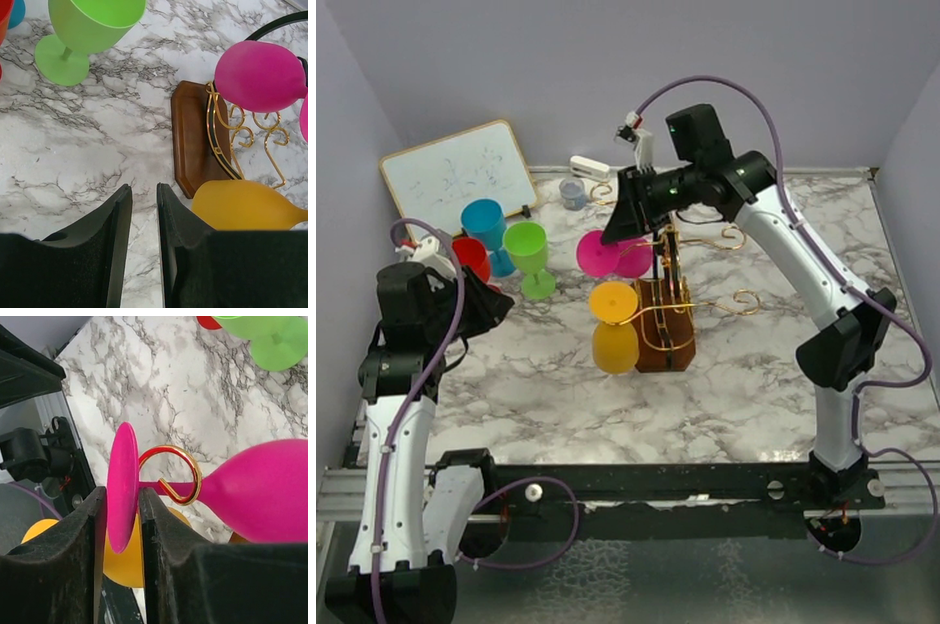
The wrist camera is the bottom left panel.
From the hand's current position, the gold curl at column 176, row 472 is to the right.
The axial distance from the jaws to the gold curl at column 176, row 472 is 194 mm.
